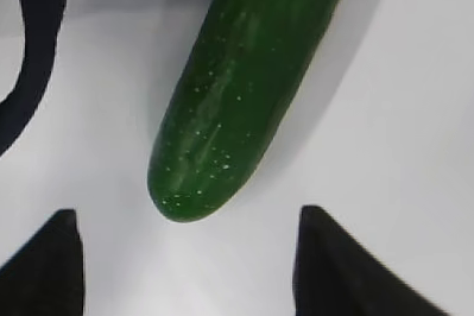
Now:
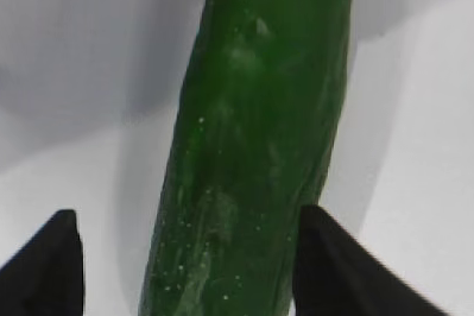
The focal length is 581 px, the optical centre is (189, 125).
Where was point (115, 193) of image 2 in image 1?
[155, 45]
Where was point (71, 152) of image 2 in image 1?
[132, 8]
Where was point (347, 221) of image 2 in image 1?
[313, 97]
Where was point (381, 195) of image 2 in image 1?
[341, 83]
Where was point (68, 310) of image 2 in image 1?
on the gripper
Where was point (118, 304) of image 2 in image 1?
[132, 130]
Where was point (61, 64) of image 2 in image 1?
out of view
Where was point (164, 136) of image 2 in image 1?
[203, 9]
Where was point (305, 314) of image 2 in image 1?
on the gripper
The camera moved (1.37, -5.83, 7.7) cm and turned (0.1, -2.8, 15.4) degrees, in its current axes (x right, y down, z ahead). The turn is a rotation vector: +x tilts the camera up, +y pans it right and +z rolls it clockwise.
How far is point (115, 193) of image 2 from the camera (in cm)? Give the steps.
Match in image 1: (155, 45)
Lens distortion: small
Corrected for the turn = (155, 45) rotated by (-0.1, 2.8, -15.4) degrees = (163, 54)
Parallax in y = 54 − 193 = -139 px
Pixels from centre = 54 − 125 = -71 px
Depth = (focal length × move down − pixels from centre × move ahead) ÷ parallax = (581 × (-5.83) − (-71) × 7.7) ÷ (-139) = (-3387.23 − (-546.7)) ÷ (-139) = -2840.53 ÷ (-139) = 20.4 cm
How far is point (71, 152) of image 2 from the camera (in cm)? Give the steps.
Match in image 1: (132, 8)
Lens distortion: small
Corrected for the turn = (132, 8) rotated by (-0.1, 2.8, -15.4) degrees = (132, 25)
Parallax in y = 25 − 152 = -127 px
Pixels from centre = 25 − 125 = -100 px
Depth = (focal length × move down − pixels from centre × move ahead) ÷ parallax = (581 × (-5.83) − (-100) × 7.7) ÷ (-127) = (-3387.23 − (-770)) ÷ (-127) = -2617.23 ÷ (-127) = 20.6 cm
